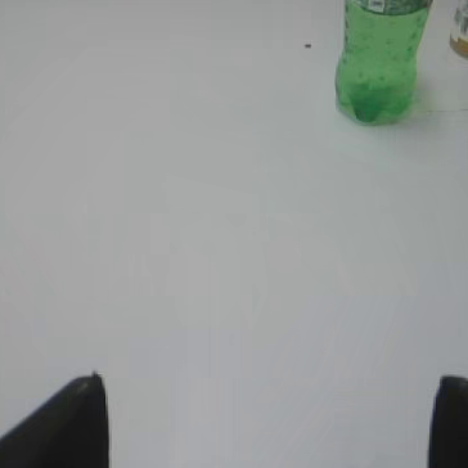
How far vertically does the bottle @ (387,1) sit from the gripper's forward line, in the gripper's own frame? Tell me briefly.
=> 8.4 cm up.
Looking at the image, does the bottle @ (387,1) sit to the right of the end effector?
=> Yes
